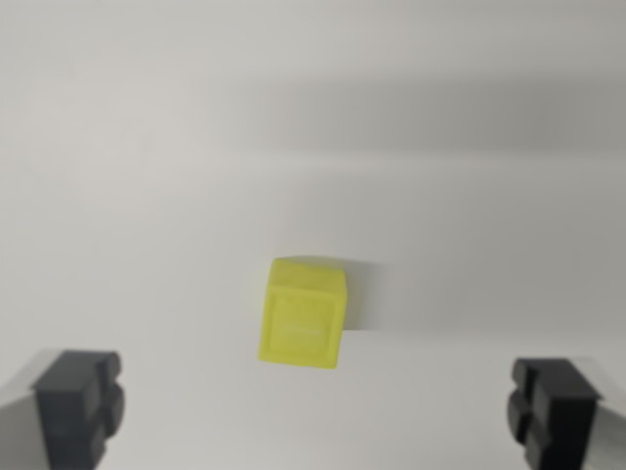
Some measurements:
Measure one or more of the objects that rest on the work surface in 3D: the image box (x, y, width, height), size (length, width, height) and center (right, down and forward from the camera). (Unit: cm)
yellow cube: [259, 258, 88, 110]; [5.8, 5.3, 5.1]; [-0.6, 5.3, 35.1] cm

